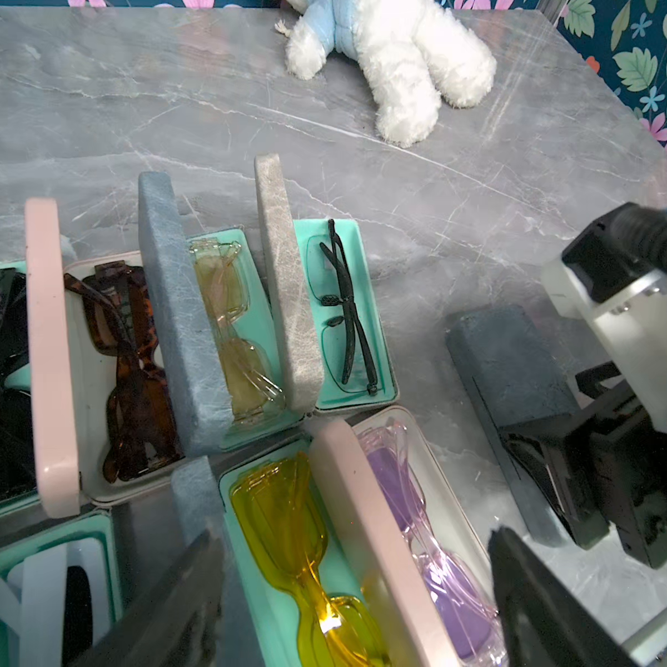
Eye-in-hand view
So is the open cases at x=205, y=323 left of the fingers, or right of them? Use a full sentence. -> To reach the open cases at x=205, y=323, the hand has to go left.
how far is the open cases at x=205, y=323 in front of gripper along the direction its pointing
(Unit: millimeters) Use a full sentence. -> To be level with the open cases at x=205, y=323, the gripper must still advance 122 mm.
